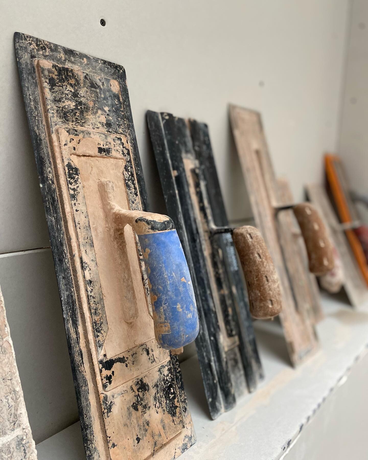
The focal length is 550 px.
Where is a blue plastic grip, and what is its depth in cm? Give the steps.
Location: (170, 289)
Edges: (159, 232), (180, 346)
Span in the image = √((180 − 159)² + (346 − 232)²) = 116 px
Actual span ≈ 9.5 cm
Depth = focal length × actual span / span in the image = 550 × 9.5 / 116 = 45.0 cm
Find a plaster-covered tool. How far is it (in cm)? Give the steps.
Location: (216, 261)
Edges: (179, 118), (246, 392)
Span in the image = √((246 − 179)² + (392 − 118)²) = 282 px
Actual span ≈ 31.4 cm
Depth = focal length × actual span / span in the image = 550 × 31.4 / 282 = 61.2 cm
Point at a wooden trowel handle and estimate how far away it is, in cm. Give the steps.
Location: (258, 273)
Edges: (245, 226), (271, 317)
Span in the image = √((271 − 245)² + (317 − 226)²) = 95 px
Actual span ≈ 9.5 cm
Depth = focal length × actual span / span in the image = 550 × 9.5 / 95 = 55.0 cm
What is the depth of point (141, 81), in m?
0.607
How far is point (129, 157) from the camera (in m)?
0.544
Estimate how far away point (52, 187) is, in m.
0.482
